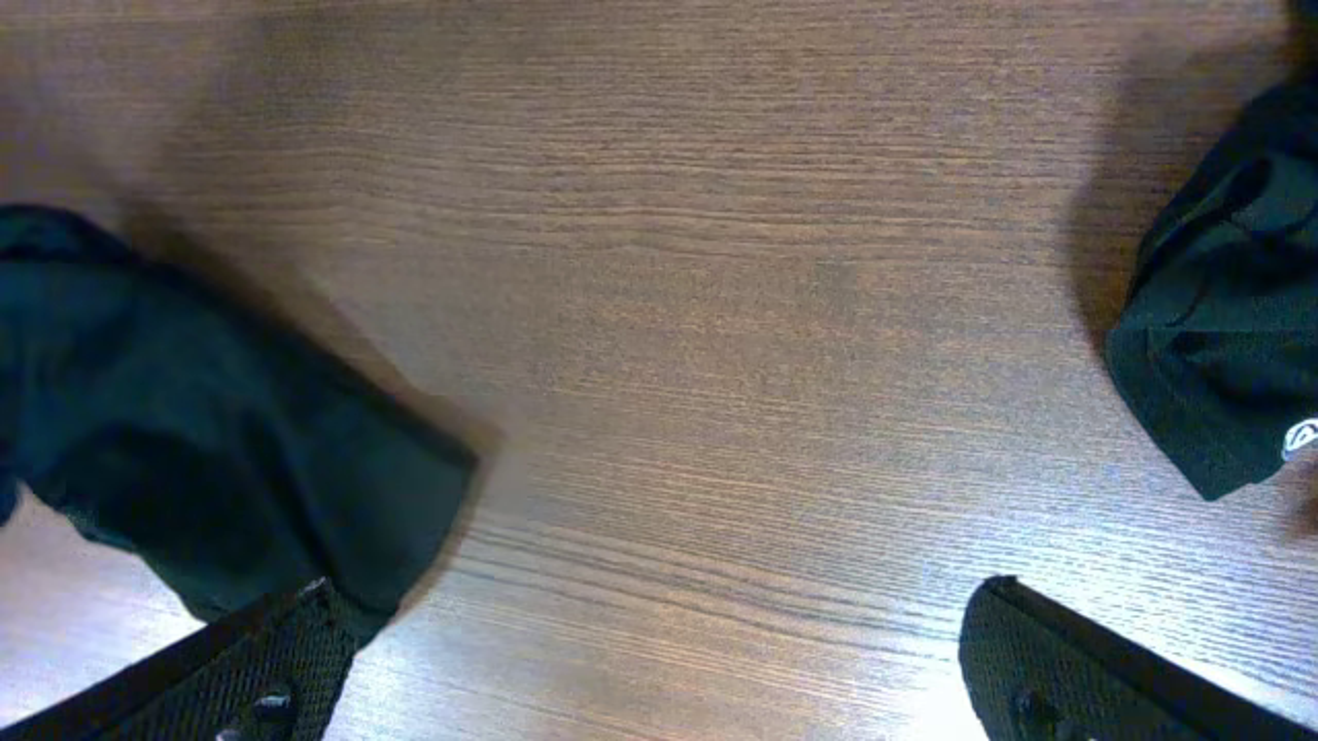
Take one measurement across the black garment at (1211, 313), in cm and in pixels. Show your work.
Real span ≈ 12.2 cm
Edges: (1211, 151), (1211, 499)
Apparent span = 499 - 151 = 348 px
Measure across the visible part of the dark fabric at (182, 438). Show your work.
Real span ≈ 13.0 cm
Edges: (115, 544), (257, 320)
Apparent span = √((257 - 115)² + (544 - 320)²) = 265 px
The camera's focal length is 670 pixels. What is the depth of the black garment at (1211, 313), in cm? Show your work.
Depth = focal length · real span / apparent span = 670 · 12.2 / 348 = 23.5 cm
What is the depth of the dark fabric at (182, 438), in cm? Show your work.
Depth = focal length · real span / apparent span = 670 · 13.0 / 265 = 32.9 cm
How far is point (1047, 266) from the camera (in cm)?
25.0
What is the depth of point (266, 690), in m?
0.078
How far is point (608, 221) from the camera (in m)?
0.292
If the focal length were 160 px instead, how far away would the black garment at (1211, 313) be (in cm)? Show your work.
Depth = focal length · real span / apparent span = 160 · 12.2 / 348 = 5.6 cm
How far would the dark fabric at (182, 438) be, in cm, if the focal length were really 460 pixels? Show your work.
Depth = focal length · real span / apparent span = 460 · 13.0 / 265 = 22.6 cm
